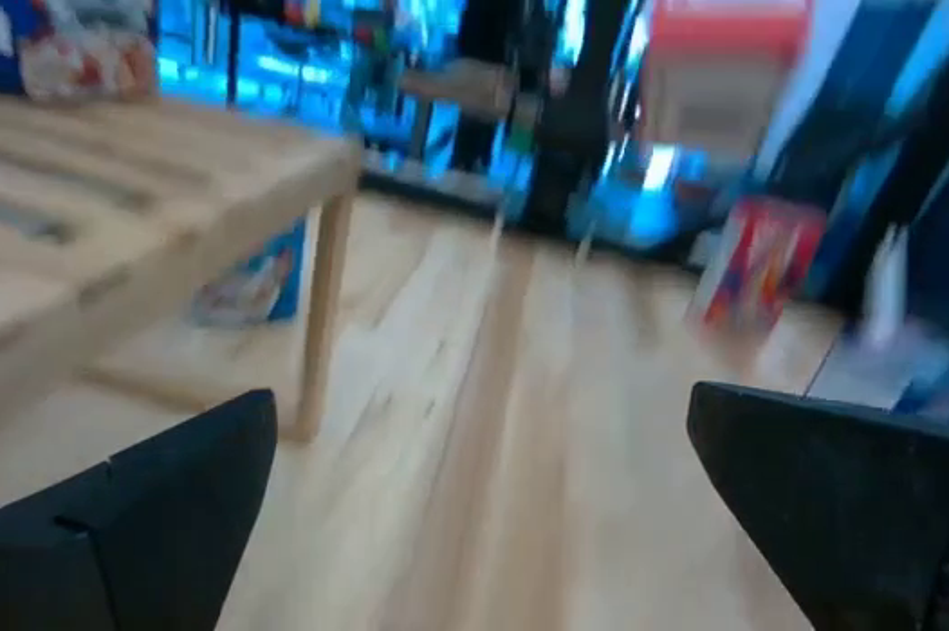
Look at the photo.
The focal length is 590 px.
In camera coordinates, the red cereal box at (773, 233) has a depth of 0.563 m.
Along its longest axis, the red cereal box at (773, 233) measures 0.137 m.
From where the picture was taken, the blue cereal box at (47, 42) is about 0.198 m away.
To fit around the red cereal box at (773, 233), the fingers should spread 0.092 m.
